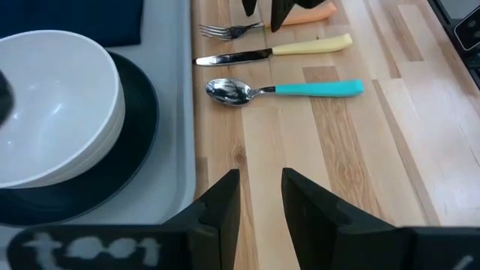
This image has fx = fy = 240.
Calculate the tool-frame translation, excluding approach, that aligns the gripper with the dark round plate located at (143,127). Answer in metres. left 0.112, then down 0.021
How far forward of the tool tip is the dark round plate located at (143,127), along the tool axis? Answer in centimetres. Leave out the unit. 14.3
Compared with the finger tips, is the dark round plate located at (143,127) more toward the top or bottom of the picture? top
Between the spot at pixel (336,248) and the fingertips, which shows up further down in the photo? the spot at pixel (336,248)
